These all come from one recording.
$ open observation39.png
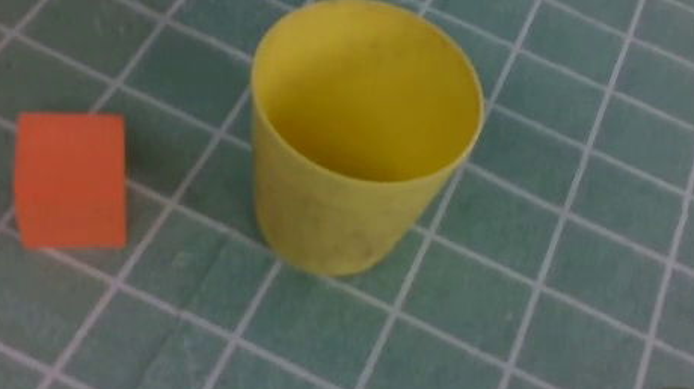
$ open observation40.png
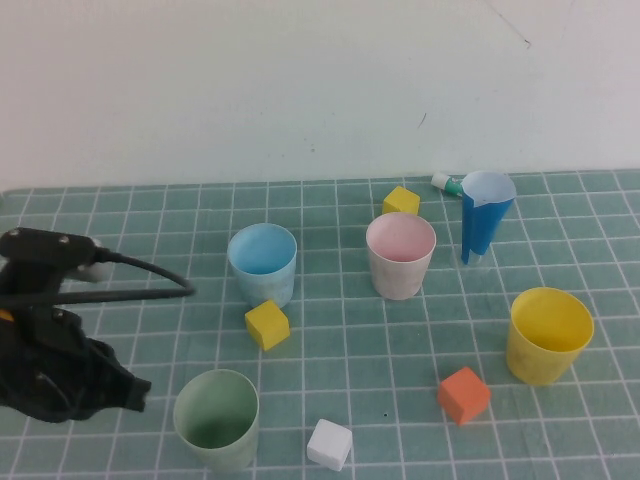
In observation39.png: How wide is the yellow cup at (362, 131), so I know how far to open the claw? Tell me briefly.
Maybe 7.5 centimetres.
